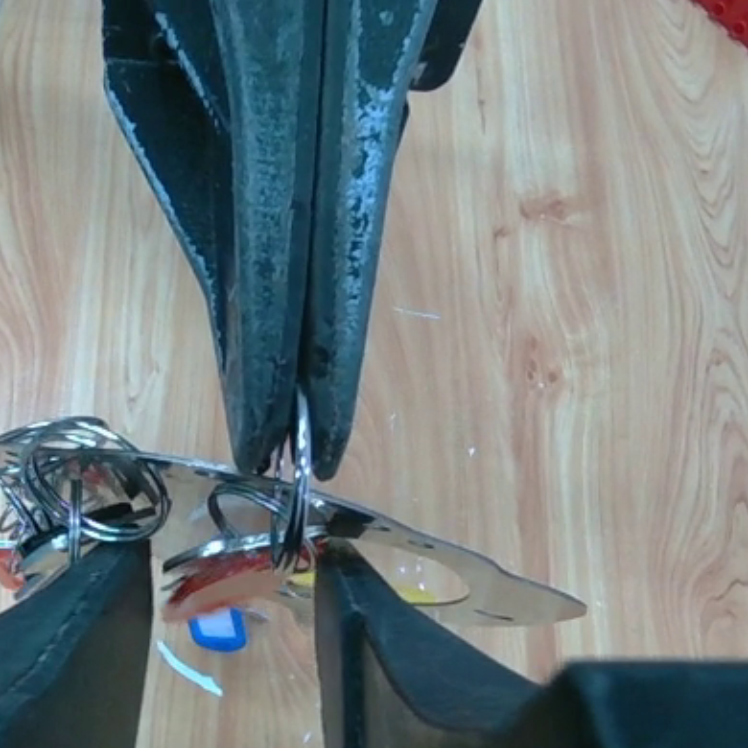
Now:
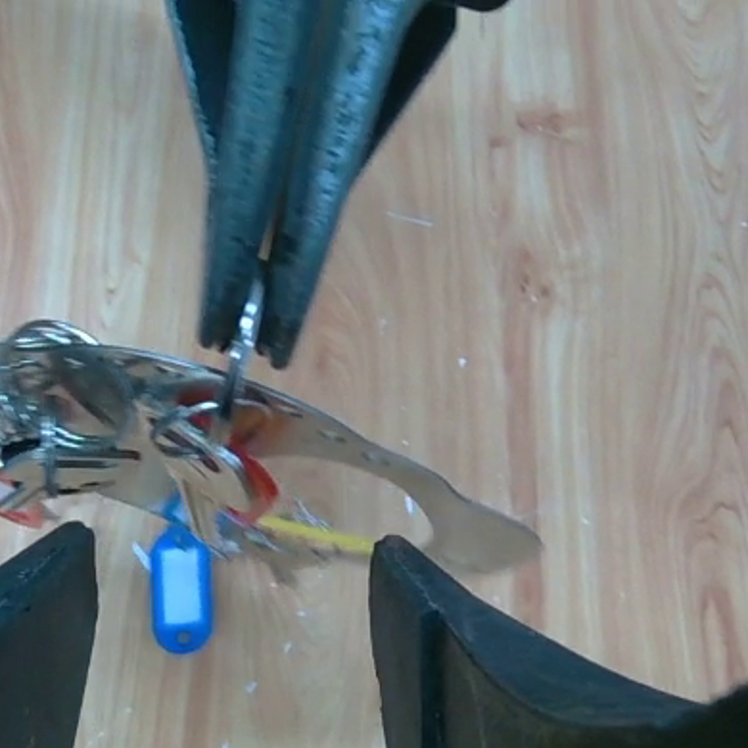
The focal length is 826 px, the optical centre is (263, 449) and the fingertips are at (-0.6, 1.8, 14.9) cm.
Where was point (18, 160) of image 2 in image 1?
[44, 279]
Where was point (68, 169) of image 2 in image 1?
[90, 286]
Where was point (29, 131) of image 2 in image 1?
[54, 251]
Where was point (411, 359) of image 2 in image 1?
[421, 451]
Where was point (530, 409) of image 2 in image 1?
[540, 494]
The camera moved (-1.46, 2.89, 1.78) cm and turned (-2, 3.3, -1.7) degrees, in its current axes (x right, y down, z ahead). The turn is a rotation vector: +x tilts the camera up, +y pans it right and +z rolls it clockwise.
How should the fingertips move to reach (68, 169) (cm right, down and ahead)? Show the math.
Same point in image 1: (90, 286)
Lens distortion: small
With the camera's turn undone = (90, 286) rotated by (2, -3.3, 1.7) degrees = (44, 247)
Disparity in y = 247 - 169 = 78 px
Pixels from centre = 247 - 449 = -202 px
Depth = (focal length · move down - pixels from centre · move ahead) / disparity = (826 · 2.89 - (-202) · 1.78) / 78 = (2387.14 - (-359.56)) / 78 = 2746.7 / 78 = 35.2 cm
Right of the camera = (x - centre x) · depth / focal length = (68 - 263) · 35.2 / 826 = -8.3 cm
Down from the camera = (y - centre y) · depth / focal length = (169 - 449) · 35.2 / 826 = -11.9 cm
Offset = (right, down, depth) - fingertips = (-8.3, -11.9, 35.2) - (-0.6, 1.8, 14.9) = (-7.7, -13.7, 20.3) cm
Between the fingers? no
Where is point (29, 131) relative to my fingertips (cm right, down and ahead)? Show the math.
Same point in image 1: (54, 251)
Lens distortion: small
With the camera's turn undone = (54, 251) rotated by (2, -3.3, 1.7) degrees = (7, 210)
Disparity in y = 210 - 131 = 79 px
Pixels from centre = 210 - 449 = -239 px
Depth = (focal length · move down - pixels from centre · move ahead) / disparity = (826 · 2.89 - (-239) · 1.78) / 79 = (2387.14 - (-425.42)) / 79 = 2812.56 / 79 = 35.6 cm
Right of the camera ≈ -10.2 cm
Down from the camera ≈ -13.9 cm
Offset = (right, down, depth) - fingertips = (-10.2, -13.9, 35.6) - (-0.6, 1.8, 14.9) = (-9.6, -15.7, 20.7) cm
Between the fingers? no
